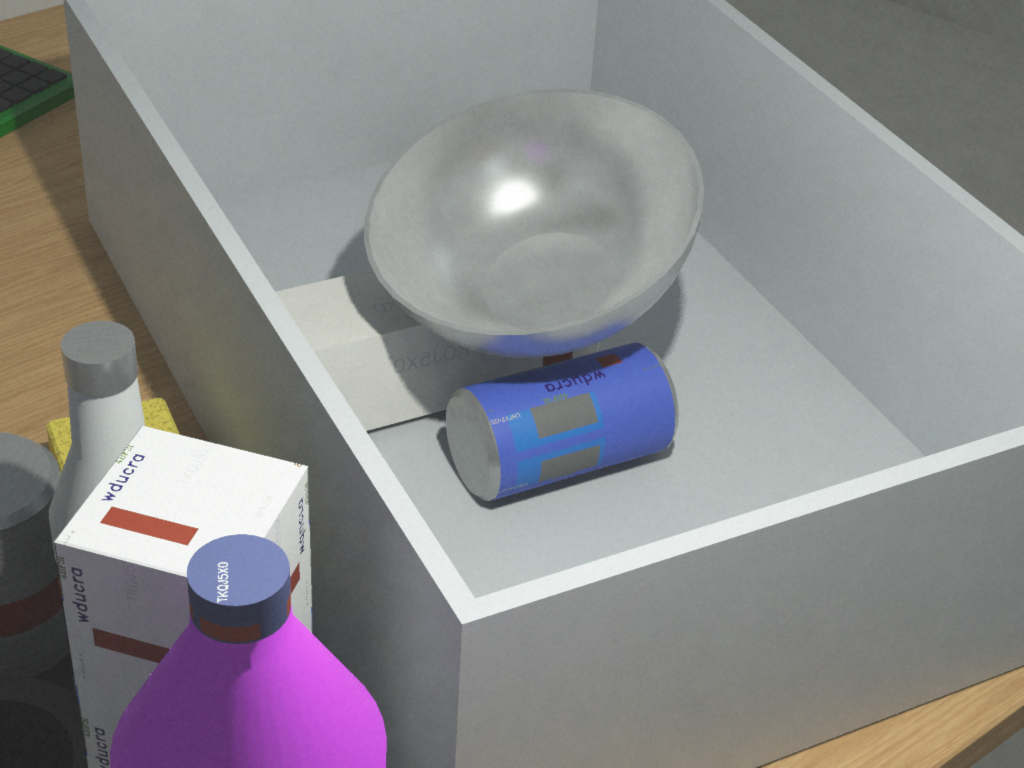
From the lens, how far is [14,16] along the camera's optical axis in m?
1.442

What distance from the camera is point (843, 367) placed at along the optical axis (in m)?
1.101

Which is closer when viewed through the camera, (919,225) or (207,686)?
(207,686)

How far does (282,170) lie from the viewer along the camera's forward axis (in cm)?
123.9

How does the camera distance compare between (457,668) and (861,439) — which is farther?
(861,439)

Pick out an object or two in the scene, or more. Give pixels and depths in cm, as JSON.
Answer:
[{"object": "can", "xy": [561, 420], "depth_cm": 96.4}]

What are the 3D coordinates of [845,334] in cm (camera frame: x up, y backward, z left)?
(3.1, -109.0, -21.0)

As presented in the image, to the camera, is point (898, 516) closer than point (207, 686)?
No

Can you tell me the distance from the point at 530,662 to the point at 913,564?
20.4cm

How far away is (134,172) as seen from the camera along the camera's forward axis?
3.388 feet

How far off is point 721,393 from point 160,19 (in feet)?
1.436

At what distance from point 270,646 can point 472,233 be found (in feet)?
1.843

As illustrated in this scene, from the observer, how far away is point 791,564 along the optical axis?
30.07 inches

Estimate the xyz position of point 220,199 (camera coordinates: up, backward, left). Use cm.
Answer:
(13.1, -122.8, 20.7)

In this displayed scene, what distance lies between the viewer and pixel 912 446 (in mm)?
1050

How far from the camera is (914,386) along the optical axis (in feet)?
3.401

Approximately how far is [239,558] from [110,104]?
60.4 centimetres

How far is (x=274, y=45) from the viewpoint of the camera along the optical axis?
1.177 metres
